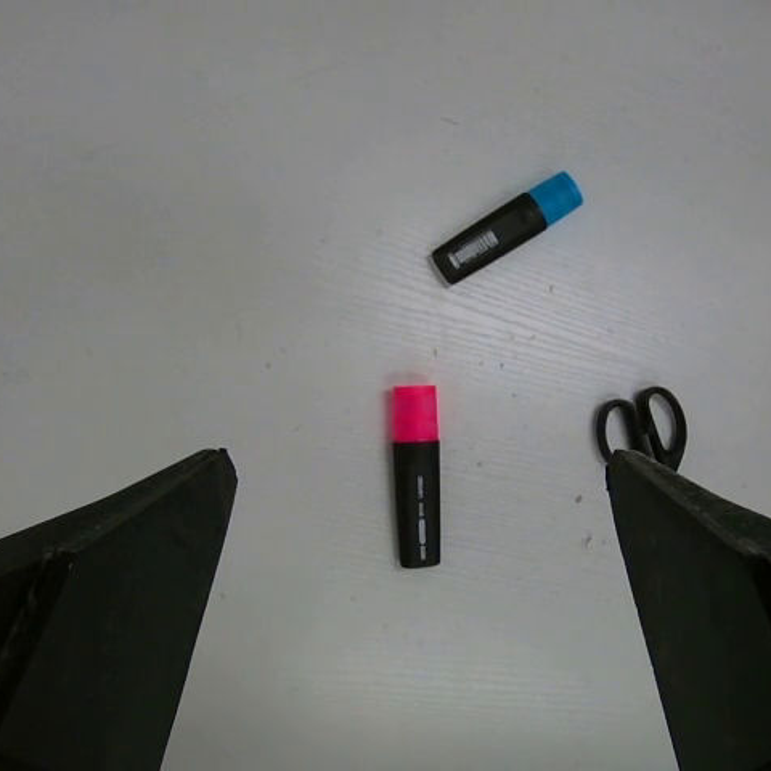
Input: How far from the camera would you say the pink highlighter at [416, 426] is? Reply in plain English.
Output: It's roughly 35.7 centimeters from the lens.
Input: how far is the scissors at [638, 418] away from the gripper tips
Reply in plain English.
Output: It's 29.0 centimeters.
Input: Is the blue-capped black marker at [527, 216] to the gripper's left or to its right? Reply in plain English.
Output: Going by the photo, right.
Input: How far away does the blue-capped black marker at [527, 216] sit from the point where this was shot? Reply in plain English.
Output: It's 38.6 centimeters away.
Input: How far apart sideways are the gripper tips and the pink highlighter at [416, 426], and in what direction? Reply in plain English.
Output: Estimate: 0.9 centimeters to the left.
